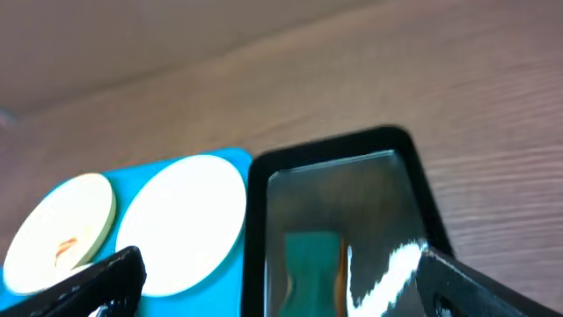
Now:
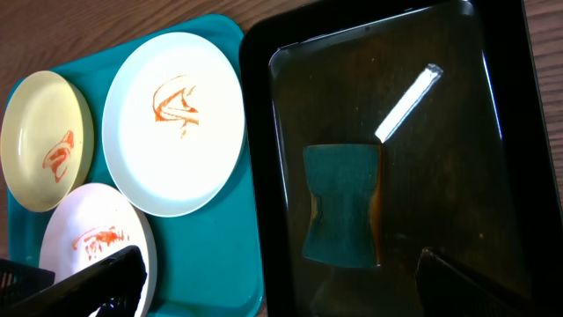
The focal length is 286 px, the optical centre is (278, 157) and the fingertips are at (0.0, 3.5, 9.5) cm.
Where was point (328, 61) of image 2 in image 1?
[309, 181]
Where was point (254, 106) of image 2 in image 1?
[254, 207]
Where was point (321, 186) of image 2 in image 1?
[296, 264]
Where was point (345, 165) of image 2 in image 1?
[315, 247]
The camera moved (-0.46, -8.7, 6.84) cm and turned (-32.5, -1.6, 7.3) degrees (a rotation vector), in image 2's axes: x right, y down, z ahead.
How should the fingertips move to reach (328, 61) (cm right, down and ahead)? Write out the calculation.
In image 1: (309, 181)
Lens distortion: small
Without the rotation = (309, 181) rotated by (32.5, 1.6, -7.3) degrees = (314, 1)
Disparity in y = 1 - 61 = -60 px
Pixels from centre = 1 - 157 = -156 px
Depth = (focal length * move down - pixels from centre * move ahead) / disparity = (286 * (-8.7) - (-156) * 6.84) / (-60) = (-2488.2 - (-1067.04)) / (-60) = -1421.16 / (-60) = 23.7 cm
Right of the camera = (x - centre x) * depth / focal length = (328 - 278) * 23.7 / 286 = 4.1 cm
Down from the camera = (y - centre y) * depth / focal length = (61 - 157) * 23.7 / 286 = -8.0 cm
From the fingertips = (right, down, depth) - fingertips = (4.1, -8.0, 23.7) - (0.0, 3.5, 9.5) = (4.1, -11.5, 14.2) cm
Is that point where the fingertips would close? no
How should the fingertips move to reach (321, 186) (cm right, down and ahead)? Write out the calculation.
In image 1: (296, 264)
Lens distortion: small
Without the rotation = (296, 264) rotated by (32.5, 1.6, -7.3) degrees = (306, 93)
Disparity in y = 93 - 186 = -93 px
Pixels from centre = 93 - 157 = -64 px
Depth = (focal length * move down - pixels from centre * move ahead) / disparity = (286 * (-8.7) - (-64) * 6.84) / (-93) = (-2488.2 - (-437.76)) / (-93) = -2050.44 / (-93) = 22.0 cm
Right of the camera = (x - centre x) * depth / focal length = (321 - 278) * 22.0 / 286 = 3.3 cm
Down from the camera = (y - centre y) * depth / focal length = (186 - 157) * 22.0 / 286 = 2.2 cm
From the fingertips = (right, down, depth) - fingertips = (3.3, 2.2, 22.0) - (0.0, 3.5, 9.5) = (3.3, -1.3, 12.5) cm
Is that point where the fingertips would close? no
